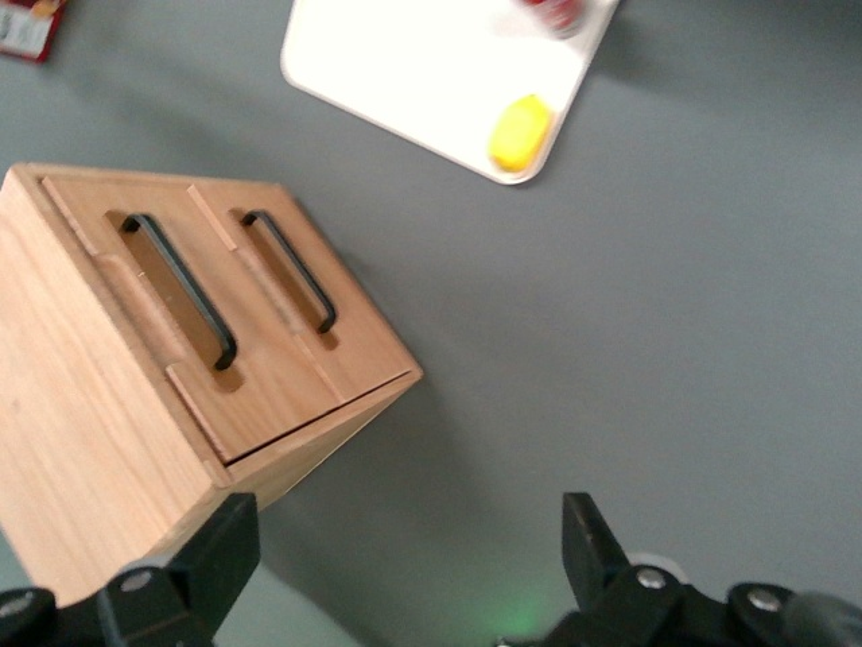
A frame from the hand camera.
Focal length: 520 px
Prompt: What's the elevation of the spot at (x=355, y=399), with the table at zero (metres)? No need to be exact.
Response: Approx. 0.15 meters

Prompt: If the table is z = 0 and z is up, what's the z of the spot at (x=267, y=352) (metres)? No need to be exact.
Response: Approx. 0.22 meters

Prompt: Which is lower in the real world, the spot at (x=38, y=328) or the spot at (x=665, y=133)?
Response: The spot at (x=665, y=133)

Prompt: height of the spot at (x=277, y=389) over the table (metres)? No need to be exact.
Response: Approx. 0.24 meters

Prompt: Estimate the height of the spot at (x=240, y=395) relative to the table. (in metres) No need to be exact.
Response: Approx. 0.28 meters

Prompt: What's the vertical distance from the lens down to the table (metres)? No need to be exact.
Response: Approx. 0.59 meters

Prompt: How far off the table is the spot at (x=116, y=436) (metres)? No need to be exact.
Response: Approx. 0.35 meters

